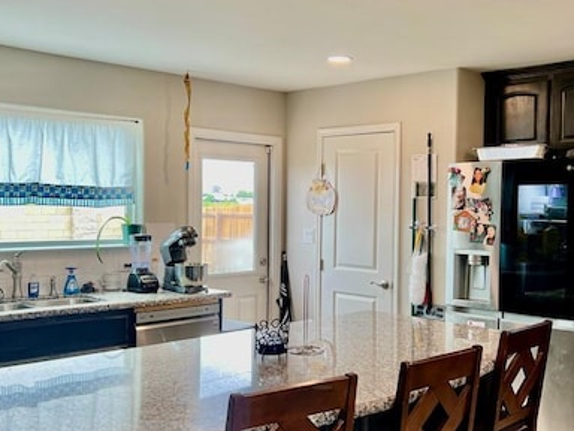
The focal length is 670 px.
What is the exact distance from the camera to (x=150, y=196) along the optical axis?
488 cm

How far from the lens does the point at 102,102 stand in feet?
15.2

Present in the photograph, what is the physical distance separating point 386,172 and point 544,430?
2051 mm

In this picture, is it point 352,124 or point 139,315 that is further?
point 352,124

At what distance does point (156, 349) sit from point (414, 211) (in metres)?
2.52

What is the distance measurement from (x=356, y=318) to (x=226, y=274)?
2.10 meters

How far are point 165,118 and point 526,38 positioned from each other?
2573 millimetres

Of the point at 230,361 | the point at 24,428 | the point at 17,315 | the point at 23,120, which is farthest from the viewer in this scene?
the point at 23,120

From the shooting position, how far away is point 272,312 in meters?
5.68

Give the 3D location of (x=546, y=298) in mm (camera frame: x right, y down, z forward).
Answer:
(1529, 490, 3878)

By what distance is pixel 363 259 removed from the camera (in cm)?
509

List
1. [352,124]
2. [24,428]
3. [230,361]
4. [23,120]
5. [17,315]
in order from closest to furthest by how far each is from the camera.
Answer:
[24,428] < [230,361] < [17,315] < [23,120] < [352,124]

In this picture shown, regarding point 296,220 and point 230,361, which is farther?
point 296,220

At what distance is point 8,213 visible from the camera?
4270mm

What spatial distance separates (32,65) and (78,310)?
1574mm

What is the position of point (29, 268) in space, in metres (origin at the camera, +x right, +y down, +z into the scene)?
(-1.58, 0.33, 4.28)

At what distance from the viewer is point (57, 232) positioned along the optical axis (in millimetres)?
4500

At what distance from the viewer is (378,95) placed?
500 centimetres

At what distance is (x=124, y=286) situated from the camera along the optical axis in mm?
4656

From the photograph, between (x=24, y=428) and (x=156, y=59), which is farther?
(x=156, y=59)

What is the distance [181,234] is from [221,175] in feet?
2.99

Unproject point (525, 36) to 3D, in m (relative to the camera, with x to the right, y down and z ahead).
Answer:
(1.31, -0.99, 3.63)

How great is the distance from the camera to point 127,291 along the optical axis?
180 inches
